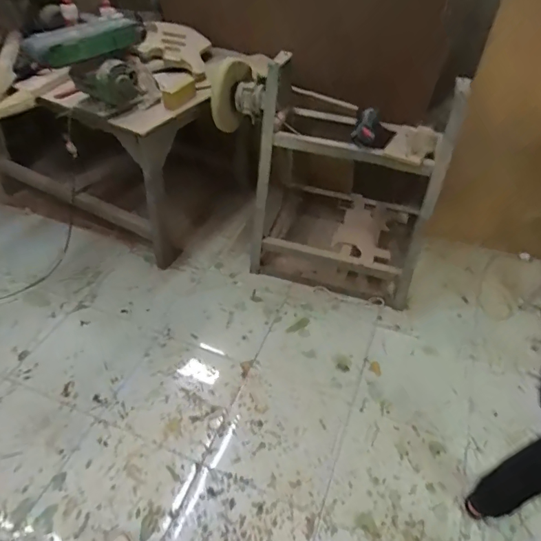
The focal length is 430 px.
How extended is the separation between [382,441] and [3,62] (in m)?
1.863

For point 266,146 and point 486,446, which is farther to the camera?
point 266,146

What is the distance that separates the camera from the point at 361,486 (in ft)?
4.481

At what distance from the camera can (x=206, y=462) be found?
4.553 ft

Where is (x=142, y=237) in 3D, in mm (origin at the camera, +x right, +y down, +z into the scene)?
(-595, -152, 1982)

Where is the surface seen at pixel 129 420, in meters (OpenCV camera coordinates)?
(-0.481, 0.509, 1.454)

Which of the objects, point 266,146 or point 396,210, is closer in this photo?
point 266,146

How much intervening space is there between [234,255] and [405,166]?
90.3 centimetres

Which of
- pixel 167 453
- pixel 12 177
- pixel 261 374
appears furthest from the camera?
pixel 12 177

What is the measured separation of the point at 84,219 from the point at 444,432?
5.729ft

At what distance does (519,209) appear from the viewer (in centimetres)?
214.1

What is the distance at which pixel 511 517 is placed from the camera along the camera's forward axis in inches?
51.34

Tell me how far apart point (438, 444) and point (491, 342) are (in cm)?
54.6

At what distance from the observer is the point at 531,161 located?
2055mm

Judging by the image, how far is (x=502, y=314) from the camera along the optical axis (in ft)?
6.141

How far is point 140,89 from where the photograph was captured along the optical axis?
148.3cm

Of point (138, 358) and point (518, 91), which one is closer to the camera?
point (138, 358)

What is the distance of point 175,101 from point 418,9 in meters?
1.001

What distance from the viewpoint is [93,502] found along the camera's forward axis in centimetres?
127.5

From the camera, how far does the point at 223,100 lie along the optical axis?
1696 mm

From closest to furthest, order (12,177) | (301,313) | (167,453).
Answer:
(167,453)
(301,313)
(12,177)

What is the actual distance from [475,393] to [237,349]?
930mm

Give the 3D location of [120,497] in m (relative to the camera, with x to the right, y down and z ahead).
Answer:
(-0.455, 0.686, 1.292)
